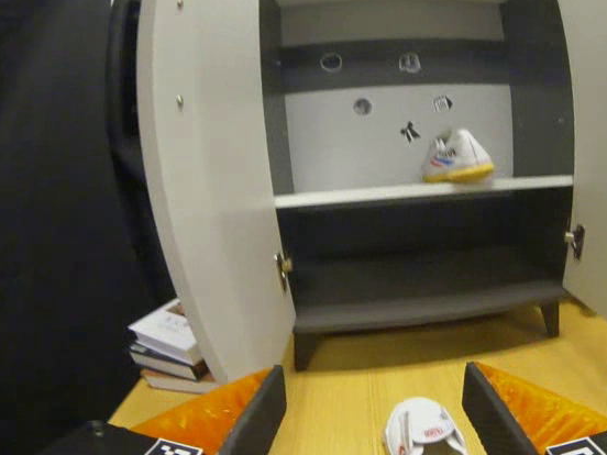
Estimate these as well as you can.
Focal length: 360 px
- Tell me which of pixel (545, 421) and pixel (227, 179) sits nearer to the lens. Answer in JSON.
- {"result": "pixel (545, 421)"}
- what is distance of pixel (212, 189) to the camera
Measure in inches. Answer in JSON.
- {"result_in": 11.5}
- checking depth order, pixel (492, 329) or the cabinet seen at (397, 42) nearer the camera? Answer in JSON.
- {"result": "pixel (492, 329)"}
